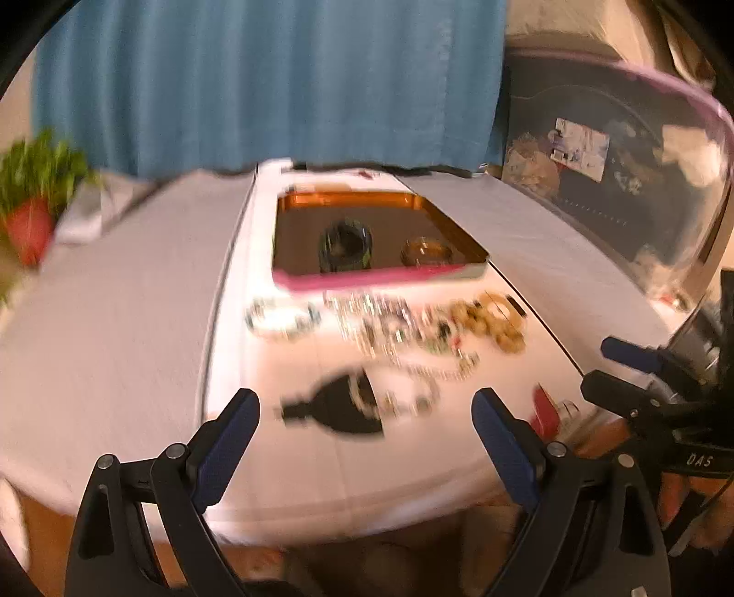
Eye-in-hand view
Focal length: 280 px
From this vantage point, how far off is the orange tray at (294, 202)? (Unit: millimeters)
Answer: ~432 millimeters
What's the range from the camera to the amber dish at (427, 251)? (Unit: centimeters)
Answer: ~33.2 centimeters
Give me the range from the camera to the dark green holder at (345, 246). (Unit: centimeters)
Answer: ~30.5 centimeters
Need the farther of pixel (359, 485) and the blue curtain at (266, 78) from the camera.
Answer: The blue curtain at (266, 78)
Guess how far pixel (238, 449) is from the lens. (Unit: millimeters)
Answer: ~84 millimeters
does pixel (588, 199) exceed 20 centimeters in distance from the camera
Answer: Yes
